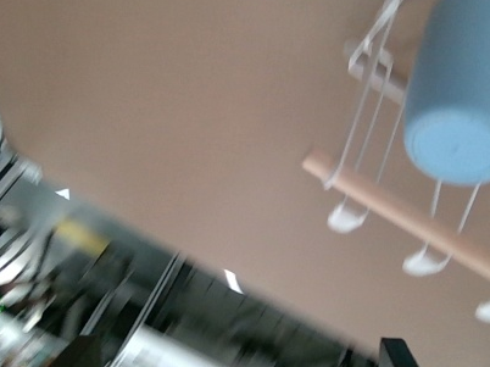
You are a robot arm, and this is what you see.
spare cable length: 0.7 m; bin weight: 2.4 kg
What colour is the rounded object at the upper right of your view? It is light blue.
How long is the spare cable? The spare cable is 0.7 m long.
fingers -> the blue cup at 482,77: lateral, vertical, depth? right 10.8cm, up 10.8cm and forward 6.2cm
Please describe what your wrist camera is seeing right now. The view is tilted, with a plain tan surface filling most of it. On the right, a light blue rounded object is near a wooden rod with white cords and white pieces around it. The lower left shows a blurry, cluttered background, and two small dark tips poke in at the bottom edge.
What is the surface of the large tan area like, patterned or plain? Plain and smooth, no pattern
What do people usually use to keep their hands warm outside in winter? Gloves or mittens
